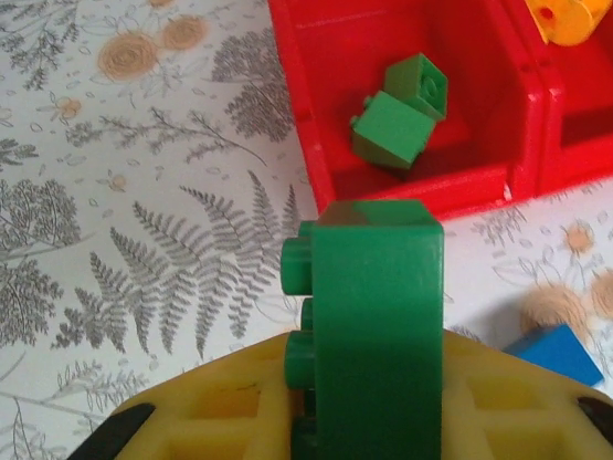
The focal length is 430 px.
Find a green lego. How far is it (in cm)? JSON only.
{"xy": [391, 133], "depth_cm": 24.8}
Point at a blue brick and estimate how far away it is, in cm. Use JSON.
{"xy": [550, 348], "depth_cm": 21.5}
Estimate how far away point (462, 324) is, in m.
0.248
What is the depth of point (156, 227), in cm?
26.1
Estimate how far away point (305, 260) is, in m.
0.070
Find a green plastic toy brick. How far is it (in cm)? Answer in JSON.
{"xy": [415, 83], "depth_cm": 26.0}
